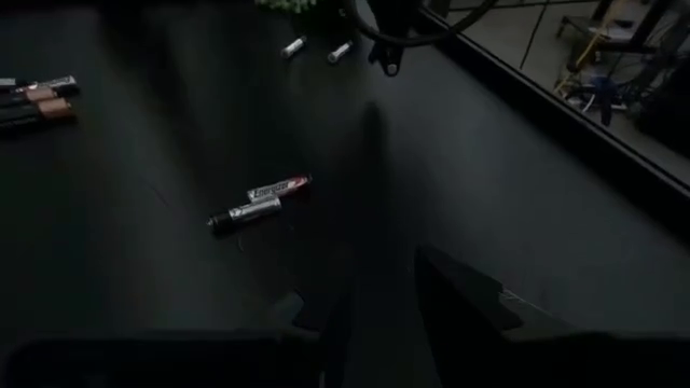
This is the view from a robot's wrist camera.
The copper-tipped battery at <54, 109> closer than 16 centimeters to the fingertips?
No
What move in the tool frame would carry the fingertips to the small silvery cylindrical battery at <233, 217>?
Left: 7.9 centimeters; down: 3.0 centimeters; forward: 9.7 centimeters
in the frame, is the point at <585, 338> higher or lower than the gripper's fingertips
Lower
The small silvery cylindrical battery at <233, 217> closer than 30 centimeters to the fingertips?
Yes
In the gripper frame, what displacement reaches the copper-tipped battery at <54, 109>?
Left: 22.8 centimeters; up: 2.5 centimeters; forward: 16.8 centimeters
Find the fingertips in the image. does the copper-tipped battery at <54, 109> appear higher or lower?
Higher
